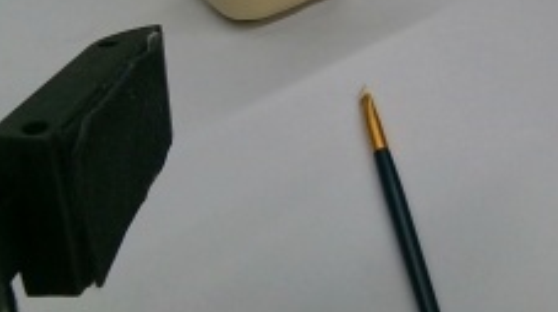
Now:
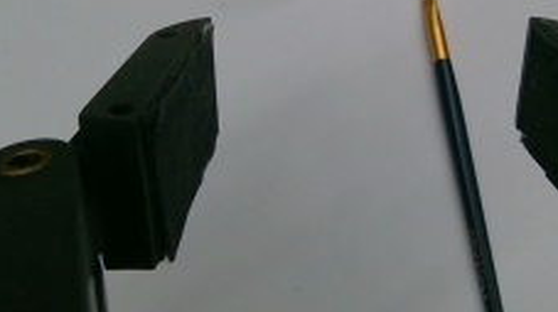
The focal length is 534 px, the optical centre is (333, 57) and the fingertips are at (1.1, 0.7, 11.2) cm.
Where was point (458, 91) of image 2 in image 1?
[398, 178]
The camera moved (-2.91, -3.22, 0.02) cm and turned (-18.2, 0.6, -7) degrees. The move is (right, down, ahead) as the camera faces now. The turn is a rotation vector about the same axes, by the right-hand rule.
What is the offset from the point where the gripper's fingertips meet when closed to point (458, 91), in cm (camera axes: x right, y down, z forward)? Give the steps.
Match in image 1: (398, 178)
Lens distortion: small
Corrected for the turn = (398, 178) rotated by (18.2, -0.6, 7) degrees = (386, 13)
Disparity in y = 13 - 91 = -78 px
Pixels from centre = 13 - 57 = -44 px
Depth = (focal length * move down - pixels from centre * move ahead) / disparity = (534 * (-3.22) - (-44) * 0.02) / (-78) = (-1719.48 - (-0.88)) / (-78) = -1718.6 / (-78) = 22.0 cm
Right of the camera = (x - centre x) * depth / focal length = (458 - 333) * 22.0 / 534 = 5.1 cm
Down from the camera = (y - centre y) * depth / focal length = (91 - 57) * 22.0 / 534 = 1.4 cm
Offset = (right, down, depth) - fingertips = (5.1, 1.4, 22.0) - (1.1, 0.7, 11.2) = (4.0, 0.7, 10.8) cm
Would closing now pinch that exact spot? no
